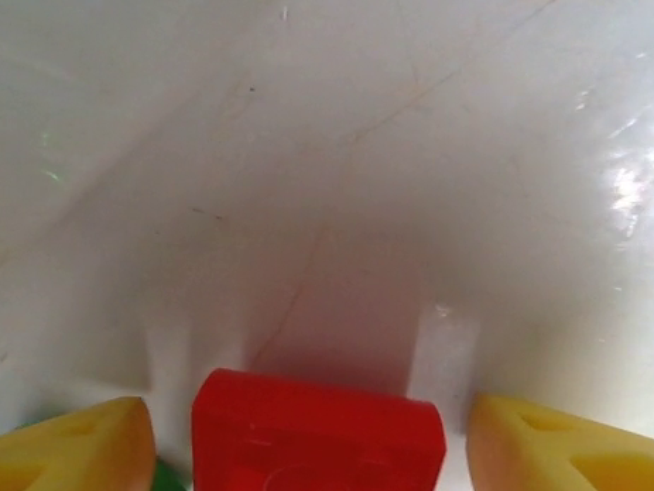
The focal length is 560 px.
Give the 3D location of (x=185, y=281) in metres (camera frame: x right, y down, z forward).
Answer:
(-0.023, 0.006, 0.089)

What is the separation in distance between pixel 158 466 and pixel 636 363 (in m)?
0.084

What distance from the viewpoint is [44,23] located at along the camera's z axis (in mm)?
71

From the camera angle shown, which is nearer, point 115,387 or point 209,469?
point 209,469

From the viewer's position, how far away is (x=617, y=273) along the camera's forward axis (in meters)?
0.082

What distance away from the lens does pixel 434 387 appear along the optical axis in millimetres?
95

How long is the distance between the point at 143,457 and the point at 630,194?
8.3 cm

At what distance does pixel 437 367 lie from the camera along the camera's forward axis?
93 millimetres

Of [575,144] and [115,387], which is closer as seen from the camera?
[575,144]

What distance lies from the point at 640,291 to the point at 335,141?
1.95 inches

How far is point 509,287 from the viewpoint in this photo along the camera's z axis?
0.085 m

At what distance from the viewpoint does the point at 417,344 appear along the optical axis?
9.1 cm

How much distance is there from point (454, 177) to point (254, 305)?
0.122 feet

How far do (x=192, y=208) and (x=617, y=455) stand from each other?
0.218 ft

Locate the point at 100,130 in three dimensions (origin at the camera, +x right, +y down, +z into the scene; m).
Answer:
(-0.033, -0.017, 0.078)

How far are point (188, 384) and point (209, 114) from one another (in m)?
0.050

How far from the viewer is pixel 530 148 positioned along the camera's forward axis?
0.243ft

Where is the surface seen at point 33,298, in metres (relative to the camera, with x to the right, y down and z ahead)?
(-0.051, 0.009, 0.094)

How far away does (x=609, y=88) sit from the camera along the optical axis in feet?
0.228

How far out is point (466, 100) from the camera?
0.236 feet
